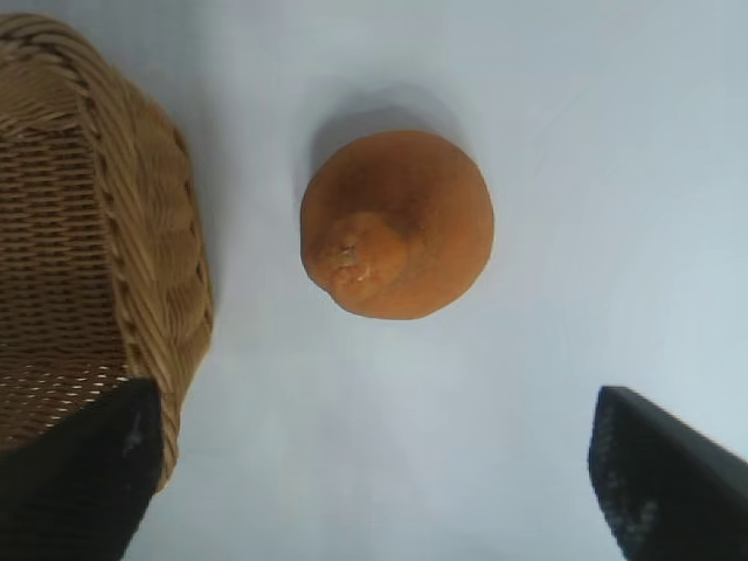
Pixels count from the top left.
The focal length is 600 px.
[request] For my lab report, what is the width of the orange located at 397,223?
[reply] 3.3 inches
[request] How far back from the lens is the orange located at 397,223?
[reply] 8.7 inches
